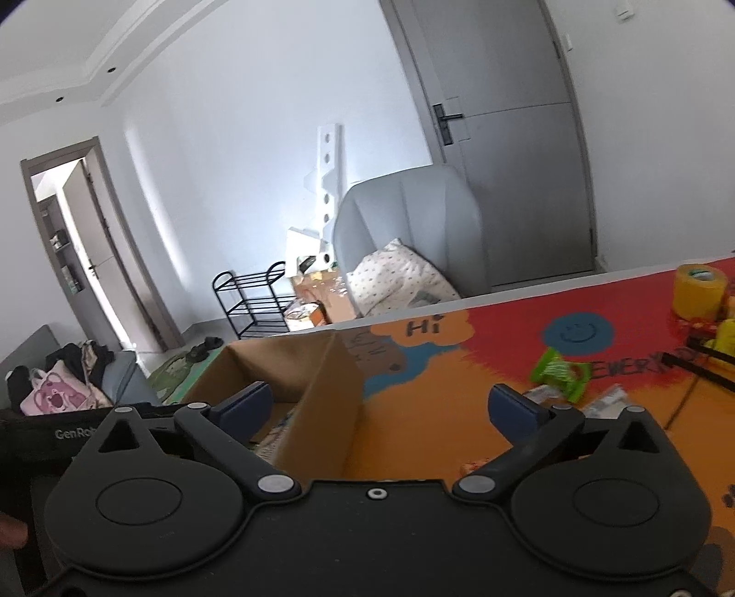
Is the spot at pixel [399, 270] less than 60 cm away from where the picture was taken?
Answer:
no
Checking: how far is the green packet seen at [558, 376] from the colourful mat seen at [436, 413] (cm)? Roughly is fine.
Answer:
approx. 13 cm
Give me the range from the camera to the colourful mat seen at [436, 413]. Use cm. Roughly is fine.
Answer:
approx. 34 cm
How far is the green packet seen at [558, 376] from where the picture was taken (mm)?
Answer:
approx. 295 mm
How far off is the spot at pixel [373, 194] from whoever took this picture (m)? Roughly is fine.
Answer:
approx. 1.06 m
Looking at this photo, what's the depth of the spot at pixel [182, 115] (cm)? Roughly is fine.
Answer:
approx. 187 cm
